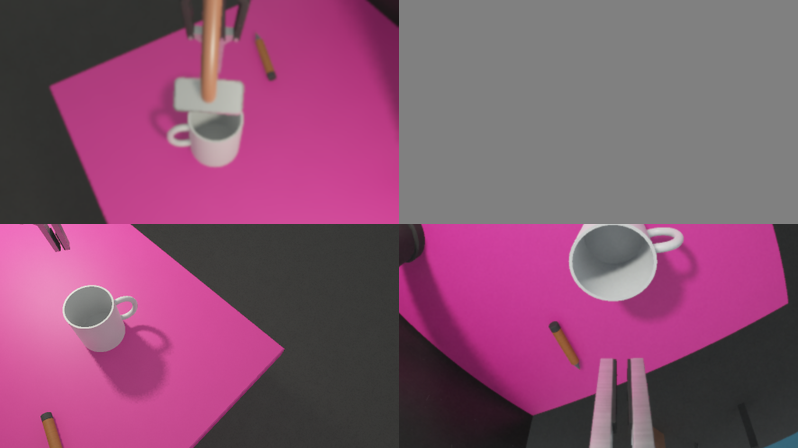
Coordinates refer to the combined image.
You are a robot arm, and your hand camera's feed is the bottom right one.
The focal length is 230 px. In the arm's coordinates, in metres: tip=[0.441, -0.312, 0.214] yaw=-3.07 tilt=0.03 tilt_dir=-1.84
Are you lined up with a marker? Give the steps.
Marker: at (564, 343)
Going straight down, the gripper lands at: (618, 230)
Offset right in the picture ≈ -0.097 m
Offset up in the picture ≈ -0.188 m
Picture right, in the arm's axes = (cos(yaw), sin(yaw)) = (cos(-3.07), sin(-3.07)) = (-0.997, -0.072)
Picture up, in the arm's axes = (-sin(yaw), cos(yaw)) = (0.072, -0.997)
Move = offset right · picture right + offset up · picture up = -0.097 · (-0.997, -0.072) + (-0.188) · (0.072, -0.997) = (0.083, 0.194) m
Target = tip + move = (0.441, -0.312) + (0.083, 0.194) = (0.524, -0.118) m
Distance to move = √(0.083² + 0.194²) = 0.211 m
Lined up (within 0.02 m)? 0.211 ≥ 0.02, so no
